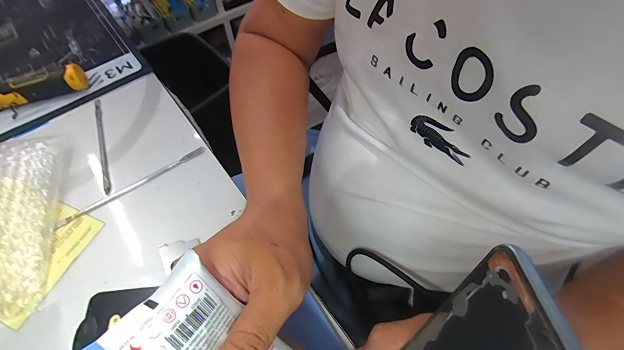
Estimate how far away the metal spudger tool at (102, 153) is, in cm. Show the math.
Opposite edges: (97, 100), (108, 195)
Real span parallel to the image plane ≈ 11.0 cm
Apparent span = √((108 - 97)² + (195 - 100)²) = 96 px
Focal length ≈ 320 px
Distance from the camera = focal length × real span / apparent span = 320 × 11.0 / 96 = 36.7 cm
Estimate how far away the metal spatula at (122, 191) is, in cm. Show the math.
Opposite edges: (55, 227), (204, 148)
Real span parallel to the image plane ≈ 17.7 cm
Apparent span = √((204 - 55)² + (227 - 148)²) = 169 px
Distance from the camera = focal length × real span / apparent span = 320 × 17.7 / 169 = 33.5 cm
